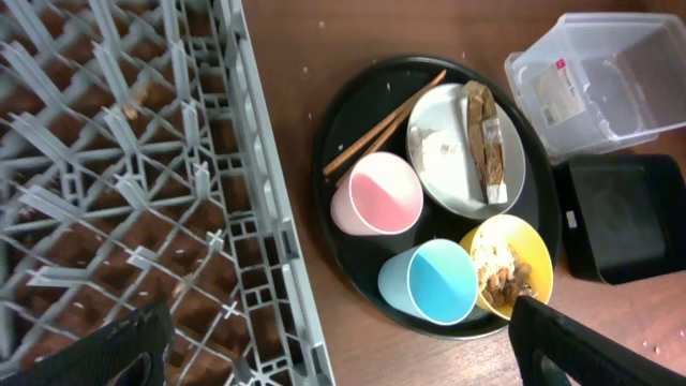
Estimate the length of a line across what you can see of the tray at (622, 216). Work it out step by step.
True size ≈ 20.8 cm
Opposite edges: (619, 154), (622, 282)
Apparent size = √((622 - 619)² + (282 - 154)²) = 128 px
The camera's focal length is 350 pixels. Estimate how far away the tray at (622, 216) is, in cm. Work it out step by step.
Distance = focal length × true size / apparent size = 350 × 20.8 / 128 = 56.9 cm
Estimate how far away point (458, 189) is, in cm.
45.6
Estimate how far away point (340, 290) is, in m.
0.374
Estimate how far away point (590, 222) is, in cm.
52.6
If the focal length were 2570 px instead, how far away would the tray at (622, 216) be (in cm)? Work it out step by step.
Distance = focal length × true size / apparent size = 2570 × 20.8 / 128 = 417.6 cm
